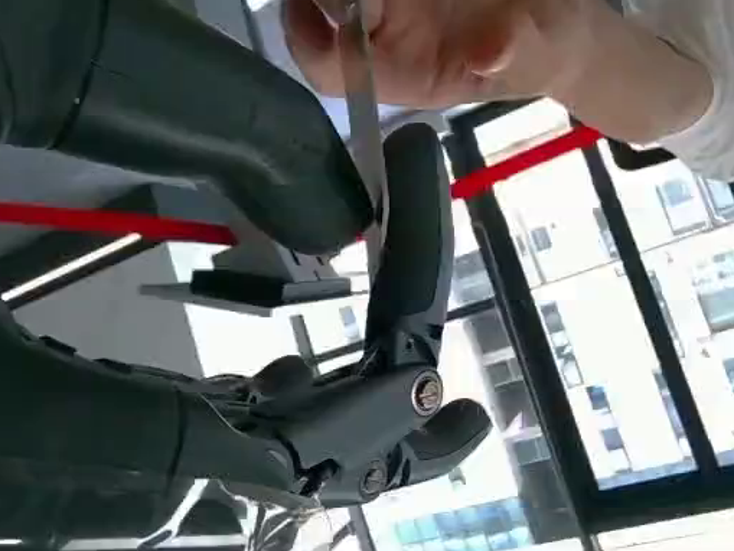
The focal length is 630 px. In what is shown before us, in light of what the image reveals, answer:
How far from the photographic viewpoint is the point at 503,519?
3.276 m

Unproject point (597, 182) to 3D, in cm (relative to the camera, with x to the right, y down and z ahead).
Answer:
(116.3, -47.0, 310.6)

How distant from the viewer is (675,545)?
285.4cm

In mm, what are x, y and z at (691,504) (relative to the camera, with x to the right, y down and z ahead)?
(1432, 1009, 2733)

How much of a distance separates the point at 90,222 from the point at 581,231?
2662 millimetres

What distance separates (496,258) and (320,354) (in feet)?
3.970

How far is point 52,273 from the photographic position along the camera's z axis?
326.5 cm

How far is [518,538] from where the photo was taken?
3241 millimetres

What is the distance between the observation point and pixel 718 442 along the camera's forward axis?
2.818 m

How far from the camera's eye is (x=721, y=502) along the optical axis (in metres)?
2.669

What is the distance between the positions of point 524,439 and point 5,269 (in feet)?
9.524

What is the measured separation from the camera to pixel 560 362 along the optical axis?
10.389 ft

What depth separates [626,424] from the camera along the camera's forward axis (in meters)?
3.022

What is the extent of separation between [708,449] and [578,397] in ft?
1.997

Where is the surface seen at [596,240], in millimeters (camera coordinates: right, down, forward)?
(1163, -180, 3135)

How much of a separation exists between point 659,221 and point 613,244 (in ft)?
0.784

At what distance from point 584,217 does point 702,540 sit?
159.7 centimetres

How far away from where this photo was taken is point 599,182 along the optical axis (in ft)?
10.180
